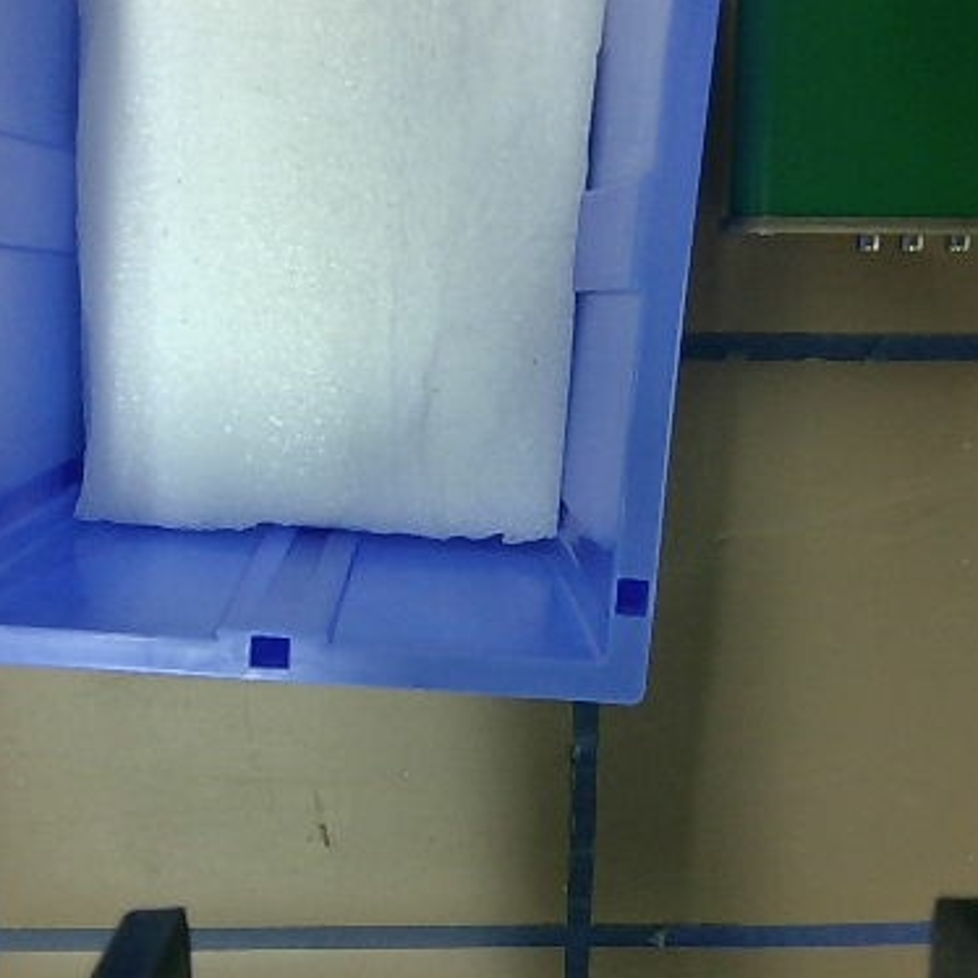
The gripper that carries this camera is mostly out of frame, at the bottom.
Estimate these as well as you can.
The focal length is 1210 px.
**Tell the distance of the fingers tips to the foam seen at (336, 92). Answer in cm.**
29.9 cm

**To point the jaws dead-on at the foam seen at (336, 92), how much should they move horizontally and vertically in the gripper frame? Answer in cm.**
left: 5.3 cm / up: 16.1 cm

